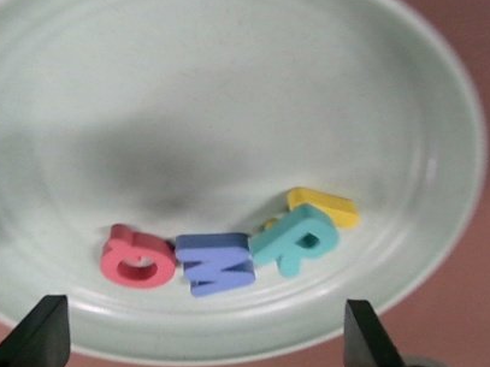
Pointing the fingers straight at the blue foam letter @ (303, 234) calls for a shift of 3.7 centimetres right and 2.5 centimetres up.
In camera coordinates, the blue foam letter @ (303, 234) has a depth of 18.6 centimetres.
